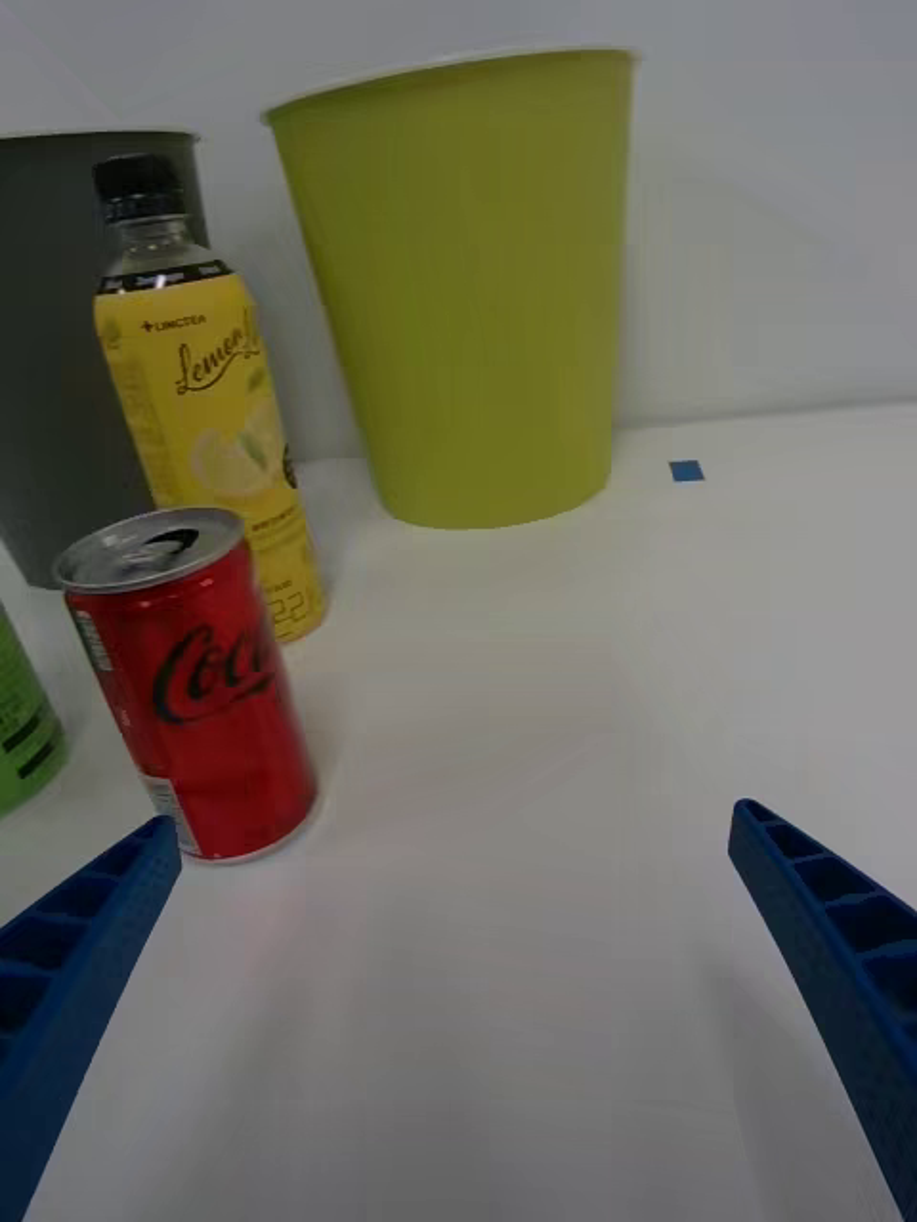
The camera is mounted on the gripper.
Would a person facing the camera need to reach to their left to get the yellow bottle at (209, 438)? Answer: no
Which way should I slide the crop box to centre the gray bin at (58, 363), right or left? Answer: left
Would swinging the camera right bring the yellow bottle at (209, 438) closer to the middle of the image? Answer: no
